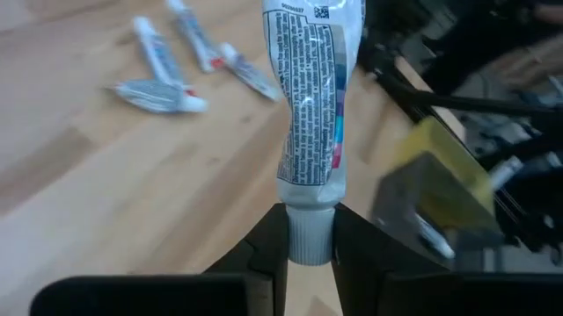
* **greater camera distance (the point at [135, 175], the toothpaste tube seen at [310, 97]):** The point at [135, 175].
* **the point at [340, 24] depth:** 3.4 inches.
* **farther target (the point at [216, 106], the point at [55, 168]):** The point at [216, 106].
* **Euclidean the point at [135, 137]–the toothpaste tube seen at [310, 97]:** 9.8 inches.
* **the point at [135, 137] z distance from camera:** 11.0 inches.
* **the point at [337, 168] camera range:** 3.5 inches.
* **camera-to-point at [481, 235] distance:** 18.3 inches.
